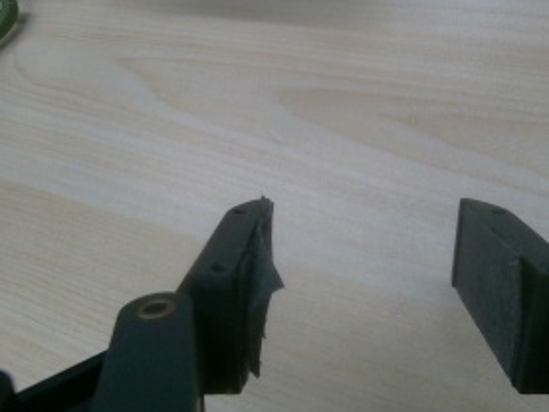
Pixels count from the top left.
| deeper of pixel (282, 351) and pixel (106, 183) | Pixel (106, 183). |
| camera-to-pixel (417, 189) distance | 14.6 centimetres. |
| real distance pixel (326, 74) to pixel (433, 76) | 4.3 centimetres. |
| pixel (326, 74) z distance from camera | 17.4 centimetres. |
